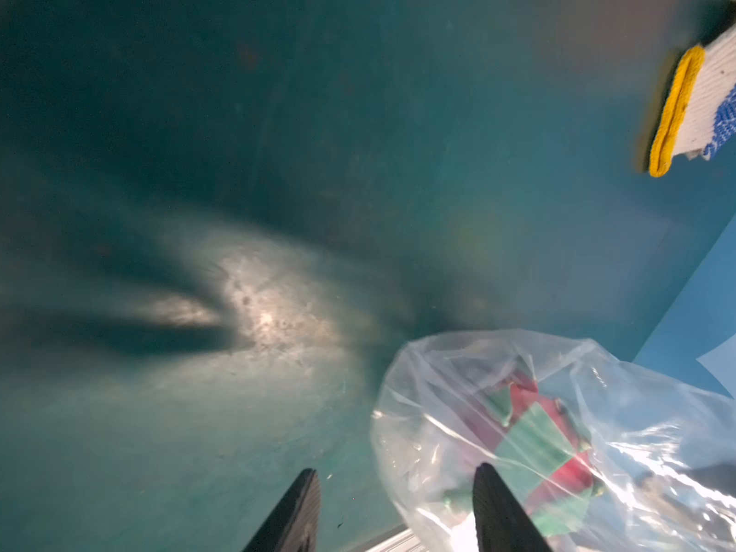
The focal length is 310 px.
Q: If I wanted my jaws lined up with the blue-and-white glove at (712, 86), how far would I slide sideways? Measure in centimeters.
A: Around 20.4 cm to the right.
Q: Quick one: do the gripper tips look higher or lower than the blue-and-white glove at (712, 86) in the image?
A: The gripper tips are lower in the image.
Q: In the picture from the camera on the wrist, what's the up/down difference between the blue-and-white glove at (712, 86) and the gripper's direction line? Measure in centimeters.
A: 10.9 cm up.
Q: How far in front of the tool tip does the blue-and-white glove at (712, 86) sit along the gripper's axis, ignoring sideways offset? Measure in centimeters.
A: It's 17.0 cm.
